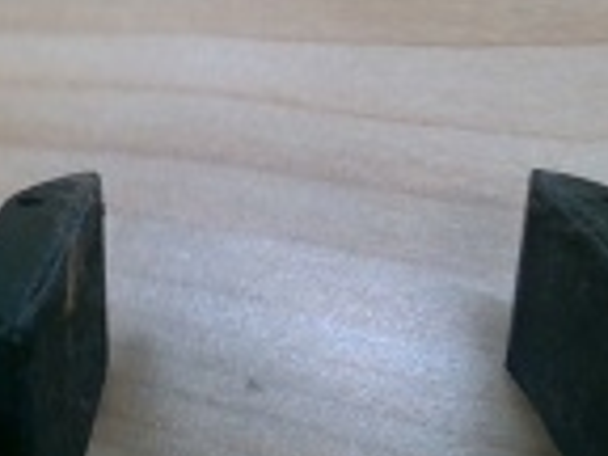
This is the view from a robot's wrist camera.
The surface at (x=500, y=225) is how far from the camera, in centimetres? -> 12.0 centimetres
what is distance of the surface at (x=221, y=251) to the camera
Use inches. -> 4.6 inches
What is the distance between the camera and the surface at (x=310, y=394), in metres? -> 0.109 metres
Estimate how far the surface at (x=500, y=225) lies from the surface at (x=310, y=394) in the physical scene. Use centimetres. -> 3.4 centimetres
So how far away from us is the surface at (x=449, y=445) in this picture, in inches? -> 4.2 inches
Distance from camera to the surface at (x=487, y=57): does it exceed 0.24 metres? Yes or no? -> No
